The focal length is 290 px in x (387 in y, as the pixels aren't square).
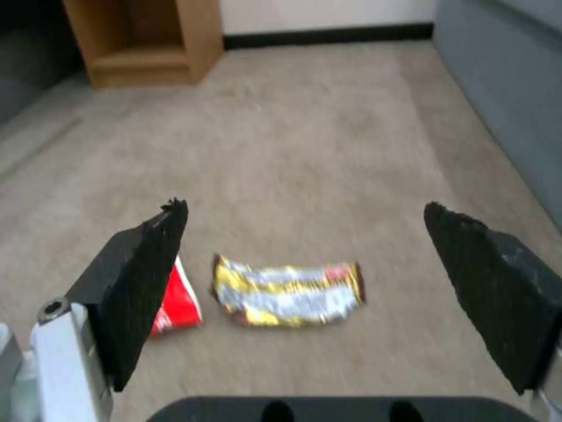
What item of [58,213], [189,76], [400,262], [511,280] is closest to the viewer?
[511,280]

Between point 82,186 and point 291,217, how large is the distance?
1.559 ft

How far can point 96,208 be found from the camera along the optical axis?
566mm

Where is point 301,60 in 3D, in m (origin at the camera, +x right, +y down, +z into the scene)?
(0.074, -0.425, 1.075)

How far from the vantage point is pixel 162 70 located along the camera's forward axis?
0.992 m

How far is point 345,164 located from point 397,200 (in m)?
0.129

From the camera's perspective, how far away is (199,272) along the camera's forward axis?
1.432 feet

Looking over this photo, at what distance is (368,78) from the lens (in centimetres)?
89.8

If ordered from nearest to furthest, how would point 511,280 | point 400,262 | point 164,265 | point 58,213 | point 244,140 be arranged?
point 511,280, point 164,265, point 400,262, point 58,213, point 244,140

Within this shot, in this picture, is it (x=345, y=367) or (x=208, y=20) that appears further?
(x=208, y=20)

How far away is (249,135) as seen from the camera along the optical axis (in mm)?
716

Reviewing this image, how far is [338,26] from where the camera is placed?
1.148 metres

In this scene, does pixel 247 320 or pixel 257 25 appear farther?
pixel 257 25

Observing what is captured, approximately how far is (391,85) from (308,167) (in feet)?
1.390

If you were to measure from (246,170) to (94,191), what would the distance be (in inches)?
12.85

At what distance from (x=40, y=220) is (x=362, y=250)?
1.985ft

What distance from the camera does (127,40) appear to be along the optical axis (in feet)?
3.921

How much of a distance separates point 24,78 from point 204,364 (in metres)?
1.131

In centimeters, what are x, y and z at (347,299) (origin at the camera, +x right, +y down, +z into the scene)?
(8.6, 8.6, 37.8)

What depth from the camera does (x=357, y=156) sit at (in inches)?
24.19

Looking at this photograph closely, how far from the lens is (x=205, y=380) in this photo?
1.089 feet

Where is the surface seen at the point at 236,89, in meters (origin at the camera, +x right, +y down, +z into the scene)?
(-0.147, -0.298, 0.932)

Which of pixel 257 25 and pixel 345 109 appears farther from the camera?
pixel 257 25
